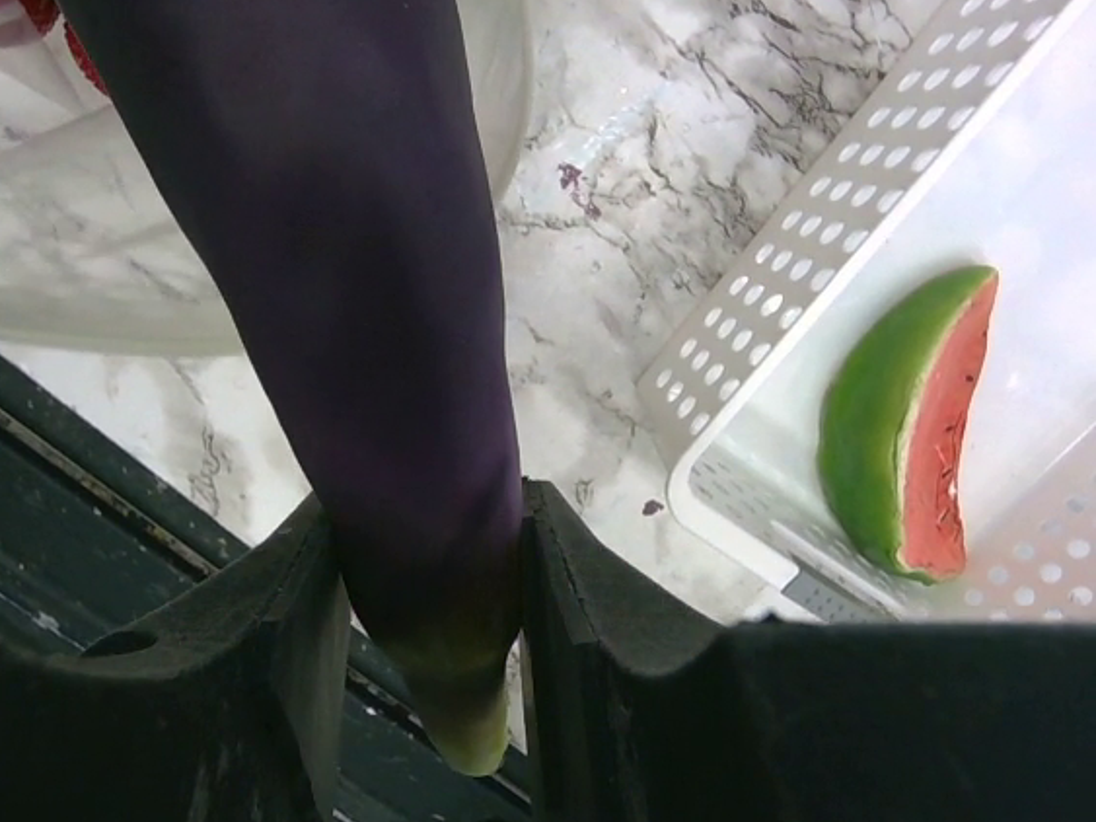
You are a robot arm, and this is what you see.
Do you know how wide the watermelon slice near (904, 388) is?
A: 28.8 centimeters
B: 63.3 centimeters
C: 13.1 centimeters
D: 6.0 centimeters
D
How far does the watermelon slice near (904, 388) extend at its longest?
A: 11.8 centimeters
B: 6.7 centimeters
A
I'd like to know which is nearer the camera: the watermelon slice near (904, 388) or the eggplant.
A: the watermelon slice
B: the eggplant
B
At what distance from the camera does the white basket near (947, 158) appear?
A: 39.2 centimeters
B: 11.6 centimeters
C: 72.2 centimeters
D: 21.3 centimeters
D
how far is the watermelon slice near (904, 388) from the eggplant near (281, 57) in real life
A: 13.9 centimeters
B: 28.0 centimeters
B
